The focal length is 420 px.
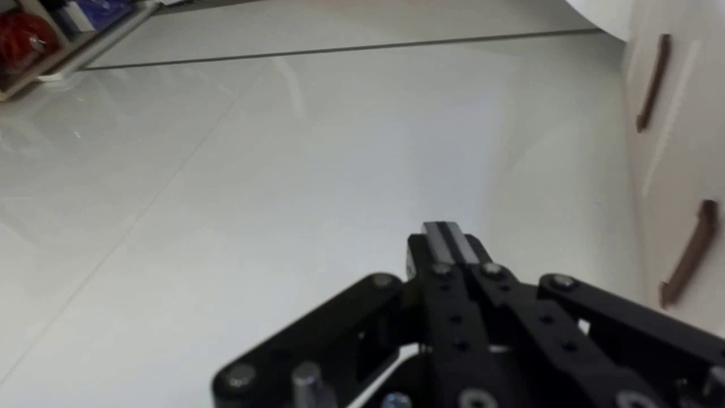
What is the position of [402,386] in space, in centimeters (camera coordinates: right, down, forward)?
(0.8, 3.8, 8.8)

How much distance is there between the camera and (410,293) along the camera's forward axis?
12.7 cm

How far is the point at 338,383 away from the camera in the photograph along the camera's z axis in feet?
0.331

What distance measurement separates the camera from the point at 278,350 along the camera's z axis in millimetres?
93

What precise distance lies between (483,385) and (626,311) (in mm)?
59

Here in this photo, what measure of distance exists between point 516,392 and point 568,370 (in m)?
0.011

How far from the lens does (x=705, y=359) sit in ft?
0.304

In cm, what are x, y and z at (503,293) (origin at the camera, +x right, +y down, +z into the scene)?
(4.0, 2.5, 11.8)

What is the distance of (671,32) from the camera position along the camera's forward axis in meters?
0.439

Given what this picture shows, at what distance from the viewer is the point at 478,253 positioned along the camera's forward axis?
0.471 feet

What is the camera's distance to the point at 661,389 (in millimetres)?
100

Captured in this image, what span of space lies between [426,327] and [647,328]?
0.054 meters

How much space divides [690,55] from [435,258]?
15.56 inches

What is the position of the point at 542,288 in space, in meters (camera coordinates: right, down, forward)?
(0.053, 0.025, 0.123)

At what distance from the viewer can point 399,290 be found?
4.64 inches

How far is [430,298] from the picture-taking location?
113 mm
